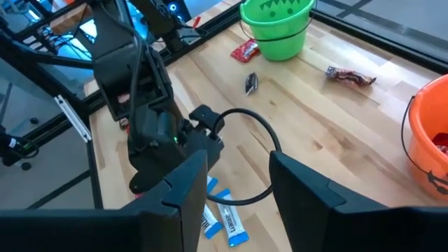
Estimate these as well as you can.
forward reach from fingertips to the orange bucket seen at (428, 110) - 0.20 metres
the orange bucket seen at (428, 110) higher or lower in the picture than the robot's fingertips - higher
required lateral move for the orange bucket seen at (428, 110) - right
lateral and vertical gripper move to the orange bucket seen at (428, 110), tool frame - 0.27 metres right and 0.04 metres down
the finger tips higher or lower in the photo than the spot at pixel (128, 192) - higher
